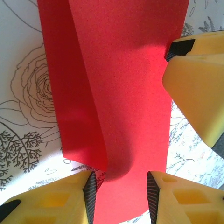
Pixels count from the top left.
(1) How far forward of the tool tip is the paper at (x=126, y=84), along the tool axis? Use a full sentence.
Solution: The forward offset of the paper at (x=126, y=84) from the gripper's fingertips along the approach axis is 36 millimeters.
